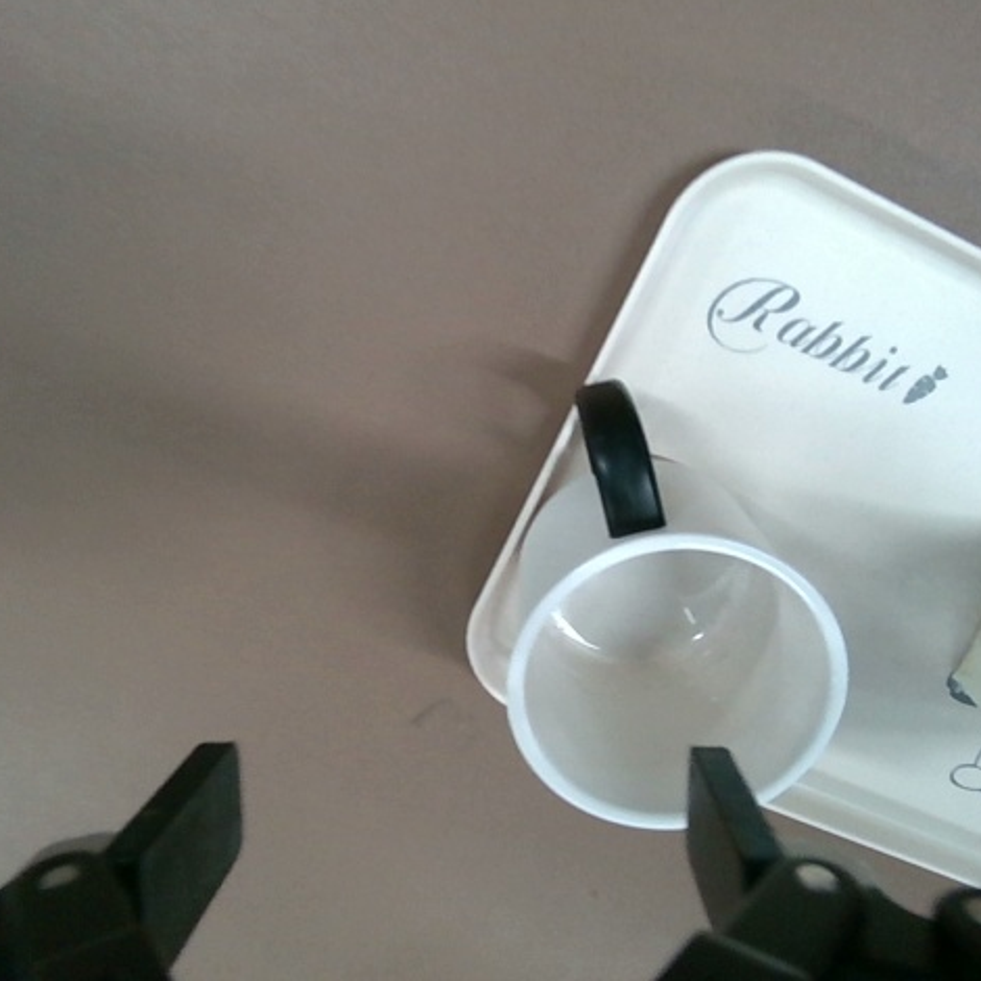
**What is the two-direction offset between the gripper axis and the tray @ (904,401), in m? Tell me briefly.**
It's 0.149 meters right and 0.082 meters up.

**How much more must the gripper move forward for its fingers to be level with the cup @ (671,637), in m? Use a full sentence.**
In the pointing direction, the distance still to close between the jaws and the cup @ (671,637) is 0.149 meters.

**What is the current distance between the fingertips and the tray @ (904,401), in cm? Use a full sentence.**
From the fingertips, the distance to the tray @ (904,401) comes to 21.3 centimeters.

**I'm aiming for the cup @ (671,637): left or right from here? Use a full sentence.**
The side of the gripper that the cup @ (671,637) is on is the right.

